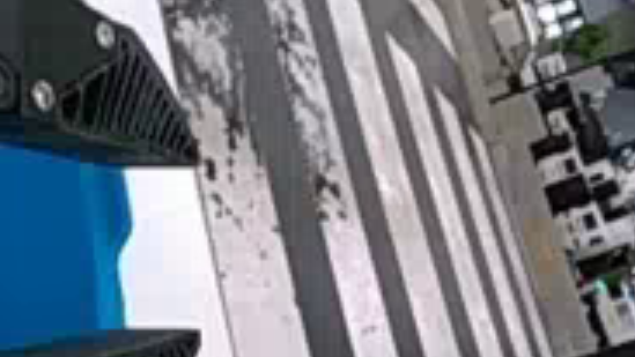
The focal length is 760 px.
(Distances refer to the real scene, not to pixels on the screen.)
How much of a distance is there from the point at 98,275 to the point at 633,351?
4.089 feet

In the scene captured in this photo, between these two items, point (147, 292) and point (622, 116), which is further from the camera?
point (622, 116)

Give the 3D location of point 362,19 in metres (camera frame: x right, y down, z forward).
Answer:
(0.271, -0.894, 4.346)

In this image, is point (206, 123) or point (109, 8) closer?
point (109, 8)

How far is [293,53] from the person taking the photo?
10.220ft

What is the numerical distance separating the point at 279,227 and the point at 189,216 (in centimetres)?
191.7

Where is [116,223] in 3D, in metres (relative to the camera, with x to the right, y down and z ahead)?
(-0.079, 0.019, 0.320)

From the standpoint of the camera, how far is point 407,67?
4.963 metres

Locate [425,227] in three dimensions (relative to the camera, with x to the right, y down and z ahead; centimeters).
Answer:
(56.9, 25.5, 391.2)

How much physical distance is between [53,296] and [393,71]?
14.379ft

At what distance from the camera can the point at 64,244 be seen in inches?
12.25

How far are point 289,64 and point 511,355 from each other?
8.701 ft

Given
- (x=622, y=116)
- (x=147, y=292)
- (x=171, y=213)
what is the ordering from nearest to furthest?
(x=147, y=292) → (x=171, y=213) → (x=622, y=116)

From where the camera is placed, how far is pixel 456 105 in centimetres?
607.3

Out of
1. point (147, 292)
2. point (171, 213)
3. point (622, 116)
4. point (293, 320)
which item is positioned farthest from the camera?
point (622, 116)

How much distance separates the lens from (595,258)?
28.887 feet

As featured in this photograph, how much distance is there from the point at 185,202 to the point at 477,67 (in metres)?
6.983

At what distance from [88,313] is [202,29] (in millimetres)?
2248

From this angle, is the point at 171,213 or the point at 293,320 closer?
the point at 171,213

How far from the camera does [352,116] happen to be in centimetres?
350.6

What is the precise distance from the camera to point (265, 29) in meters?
2.955

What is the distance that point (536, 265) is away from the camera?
23.014 ft

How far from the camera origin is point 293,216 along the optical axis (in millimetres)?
2530
